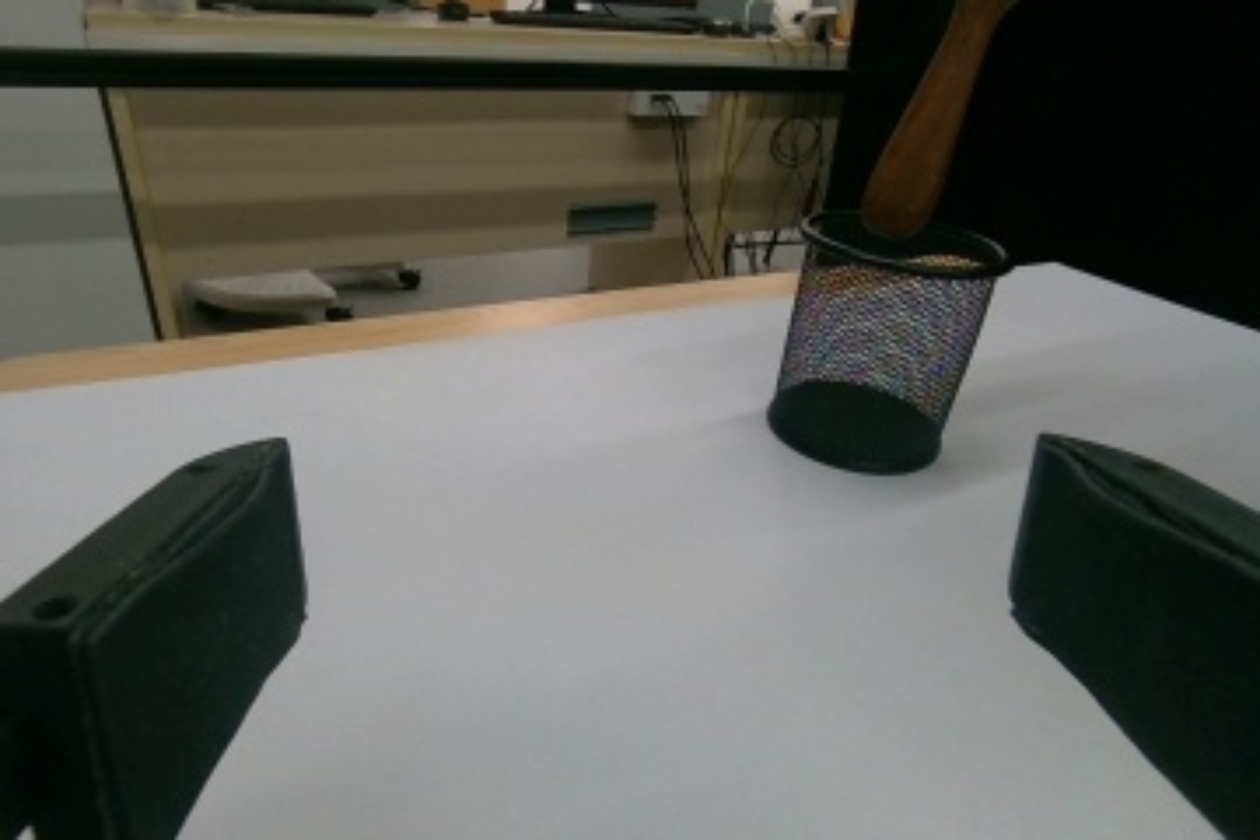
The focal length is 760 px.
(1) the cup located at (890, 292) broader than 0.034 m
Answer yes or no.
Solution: Yes.
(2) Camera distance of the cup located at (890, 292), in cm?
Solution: Looks like 30.6 cm.
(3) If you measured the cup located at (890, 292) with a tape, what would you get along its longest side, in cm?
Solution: About 11.0 cm, I think.
